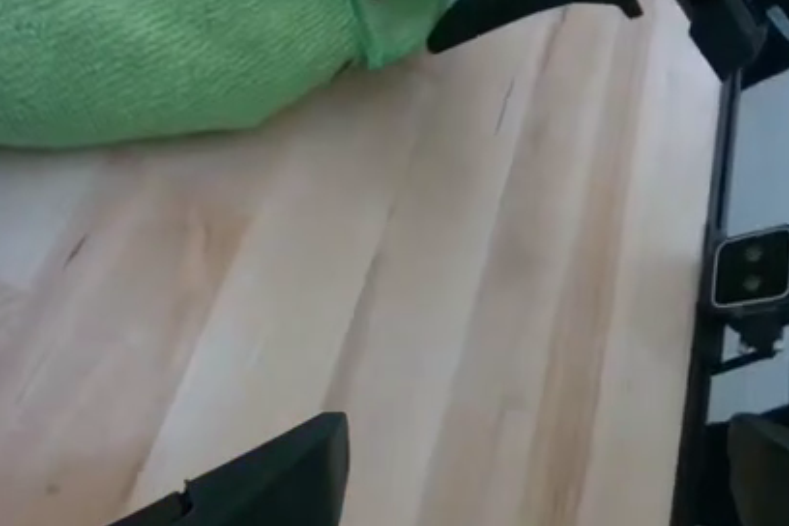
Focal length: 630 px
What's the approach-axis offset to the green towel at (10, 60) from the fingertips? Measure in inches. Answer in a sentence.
The axial distance from the jaws to the green towel at (10, 60) is 2.2 in.
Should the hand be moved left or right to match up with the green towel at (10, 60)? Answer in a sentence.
Measured against the claw, the green towel at (10, 60) lies left.
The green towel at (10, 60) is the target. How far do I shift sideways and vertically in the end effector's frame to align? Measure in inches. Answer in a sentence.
The sideways and vertical offset from the gripper's axis to the green towel at (10, 60) is 4.6 in to the left and 2.6 in up.
